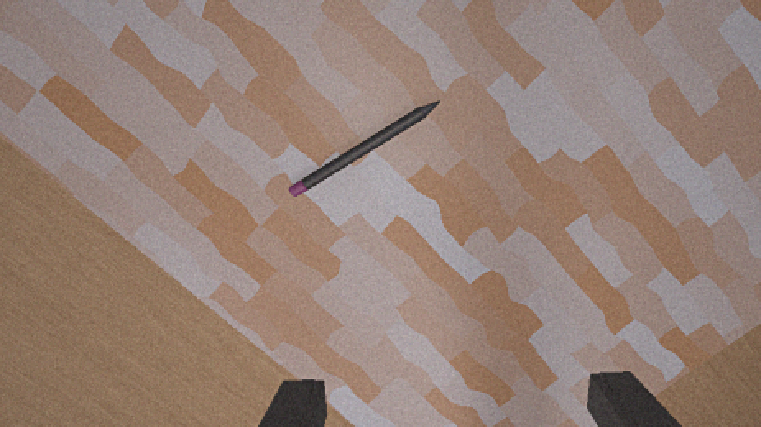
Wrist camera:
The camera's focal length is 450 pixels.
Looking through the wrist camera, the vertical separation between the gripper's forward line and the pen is 0.03 m up.
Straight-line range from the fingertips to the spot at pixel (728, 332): 0.41 m.
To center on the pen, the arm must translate left.
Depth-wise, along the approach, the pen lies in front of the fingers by 0.26 m.
